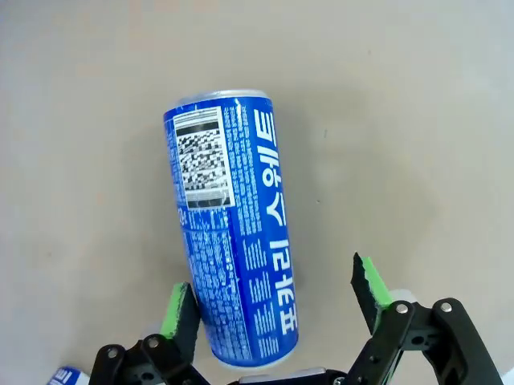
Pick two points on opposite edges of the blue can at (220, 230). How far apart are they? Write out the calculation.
Physical span: about 4.8 cm
Opposite edges: (183, 236), (286, 222)
Apparent span = sqrt((286 - 183)^2 + (236 - 222)^2) = 104 px
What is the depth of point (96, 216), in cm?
17.3
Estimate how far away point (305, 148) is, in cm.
17.0
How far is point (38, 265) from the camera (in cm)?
17.8
